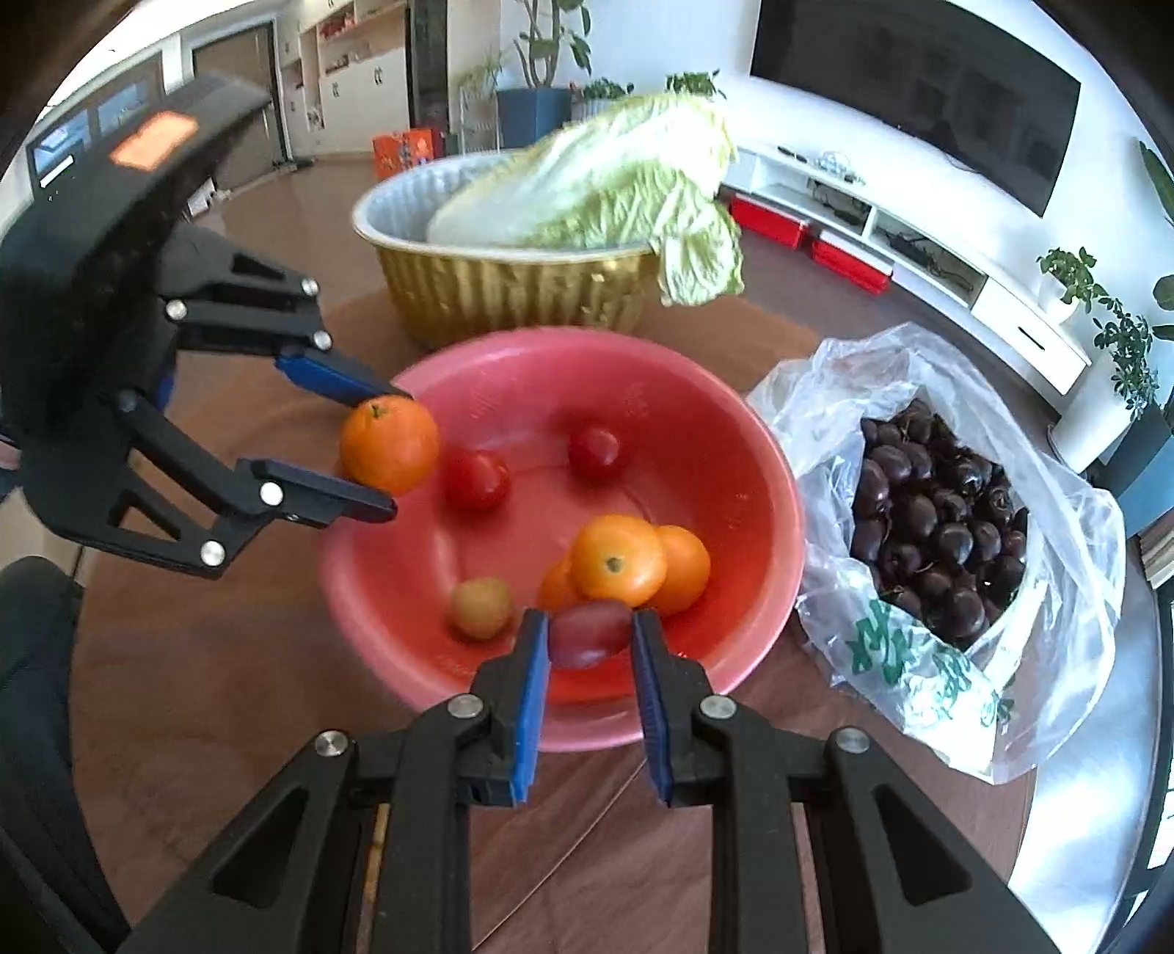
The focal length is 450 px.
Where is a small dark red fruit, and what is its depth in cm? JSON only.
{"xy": [589, 633], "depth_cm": 11.7}
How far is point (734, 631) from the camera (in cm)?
14.4
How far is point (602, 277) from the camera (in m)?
0.234
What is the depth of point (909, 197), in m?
1.156
